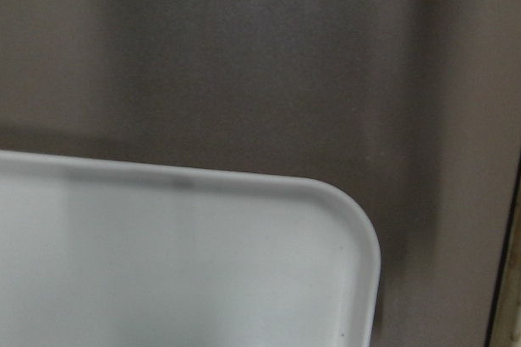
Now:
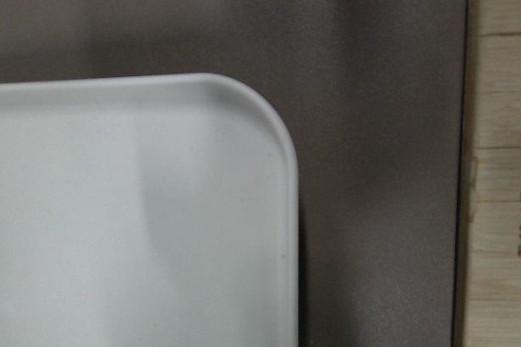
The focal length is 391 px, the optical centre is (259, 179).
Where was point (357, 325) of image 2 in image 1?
out of view
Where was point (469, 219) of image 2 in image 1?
[514, 338]
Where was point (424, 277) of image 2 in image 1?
out of view
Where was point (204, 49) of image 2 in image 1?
[246, 109]
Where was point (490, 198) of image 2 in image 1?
out of view
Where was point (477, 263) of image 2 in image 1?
out of view
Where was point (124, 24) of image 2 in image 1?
[147, 59]
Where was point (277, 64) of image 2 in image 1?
[330, 142]
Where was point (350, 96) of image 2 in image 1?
[404, 189]
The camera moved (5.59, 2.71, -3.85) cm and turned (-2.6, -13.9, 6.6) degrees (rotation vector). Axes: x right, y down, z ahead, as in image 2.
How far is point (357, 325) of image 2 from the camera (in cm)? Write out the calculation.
Match in image 1: out of view, so can't triangulate
Depth by eye ≈ 20.2 cm
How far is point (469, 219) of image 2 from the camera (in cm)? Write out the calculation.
Match in image 1: (514, 338)
Lens distortion: small
Without the rotation = (514, 338) rotated by (2.6, 13.9, -6.6) degrees = (693, 309)
Shift in x = 693 − 469 = 224 px
Pixels from centre = 693 − 259 = 434 px
Depth = (focal length × move right − pixels from centre × move ahead) ÷ shift = (391 × 5.59 − 434 × (-3.85)) ÷ 224 = (2185.69 − (-1670.9)) ÷ 224 = 3856.59 ÷ 224 = 17.2 cm
